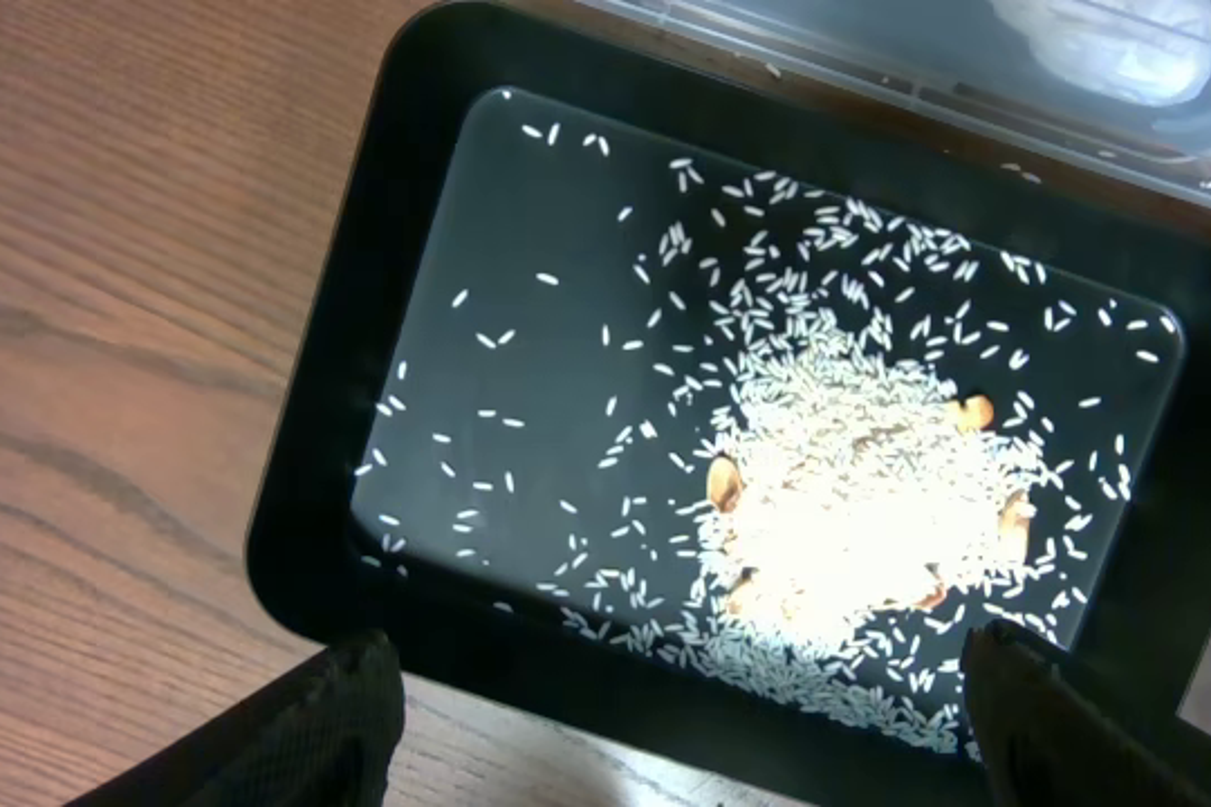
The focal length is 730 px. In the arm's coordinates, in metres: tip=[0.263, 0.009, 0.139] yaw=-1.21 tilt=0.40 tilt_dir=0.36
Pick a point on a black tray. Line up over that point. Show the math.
Black tray: at (474, 48)
Spot straight below the gripper: (672, 481)
Error right in the image ~ -0.059 m
Error up in the image ~ 0.131 m
Image right, in the arm's axes = (cos(yaw), sin(yaw)) = (cos(-1.21), sin(-1.21)) = (0.353, -0.936)
Image up, in the arm's axes = (-sin(yaw), cos(yaw)) = (0.936, 0.353)
Move = error right * image right + error up * image up = -0.059 * (0.353, -0.936) + 0.131 * (0.936, 0.353) = (0.102, 0.101) m
Target = tip + move = (0.263, 0.009) + (0.102, 0.101) = (0.365, 0.110) m
Length of the move = sqrt(0.102**2 + 0.101**2) = 0.144 m
Lined up already (within 0.02 m)? 0.144 >= 0.02, so no
